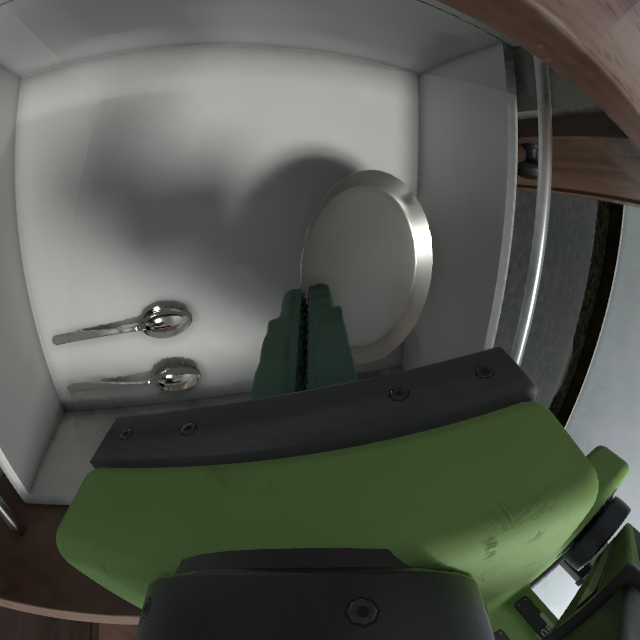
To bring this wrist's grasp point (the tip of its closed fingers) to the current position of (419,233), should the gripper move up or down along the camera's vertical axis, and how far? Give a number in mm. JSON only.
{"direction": "up", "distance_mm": 61}

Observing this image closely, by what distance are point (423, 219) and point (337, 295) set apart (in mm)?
98

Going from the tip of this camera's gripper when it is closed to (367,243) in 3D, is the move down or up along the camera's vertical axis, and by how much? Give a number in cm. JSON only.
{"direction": "up", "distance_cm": 4.4}

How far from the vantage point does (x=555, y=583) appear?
164.0 cm

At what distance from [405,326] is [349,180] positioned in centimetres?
12.3

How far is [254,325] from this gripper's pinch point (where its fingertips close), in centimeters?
11.3

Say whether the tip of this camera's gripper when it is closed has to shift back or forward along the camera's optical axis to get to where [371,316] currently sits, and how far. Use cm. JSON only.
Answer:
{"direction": "forward", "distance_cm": 4.7}

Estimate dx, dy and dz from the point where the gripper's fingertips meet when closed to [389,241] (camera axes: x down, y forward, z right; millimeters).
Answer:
(-49, 43, 57)

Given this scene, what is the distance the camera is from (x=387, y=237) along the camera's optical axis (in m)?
0.226

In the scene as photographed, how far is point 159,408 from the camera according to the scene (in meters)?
0.271

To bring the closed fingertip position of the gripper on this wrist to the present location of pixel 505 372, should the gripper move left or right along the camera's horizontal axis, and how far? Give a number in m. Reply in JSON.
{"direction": "right", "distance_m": 0.048}

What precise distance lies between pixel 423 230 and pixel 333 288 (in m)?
0.097

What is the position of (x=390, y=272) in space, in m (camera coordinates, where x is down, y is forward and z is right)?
(-0.036, 0.236, 0.053)

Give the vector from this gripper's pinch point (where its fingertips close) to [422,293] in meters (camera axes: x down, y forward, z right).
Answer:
(-0.014, 0.070, 0.090)

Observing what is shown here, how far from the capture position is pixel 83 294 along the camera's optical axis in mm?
221

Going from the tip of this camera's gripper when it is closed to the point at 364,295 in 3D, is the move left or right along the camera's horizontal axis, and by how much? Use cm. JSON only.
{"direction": "right", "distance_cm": 3.7}

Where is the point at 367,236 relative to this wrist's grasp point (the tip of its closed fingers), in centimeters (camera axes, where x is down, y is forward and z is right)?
(-4.9, 2.8, 3.8)

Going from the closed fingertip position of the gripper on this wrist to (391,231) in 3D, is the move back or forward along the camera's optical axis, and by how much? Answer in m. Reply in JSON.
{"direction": "forward", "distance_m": 0.042}

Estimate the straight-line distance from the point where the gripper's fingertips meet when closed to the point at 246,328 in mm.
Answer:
116

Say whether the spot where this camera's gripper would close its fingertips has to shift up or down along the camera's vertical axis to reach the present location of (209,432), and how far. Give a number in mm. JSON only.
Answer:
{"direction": "down", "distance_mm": 34}
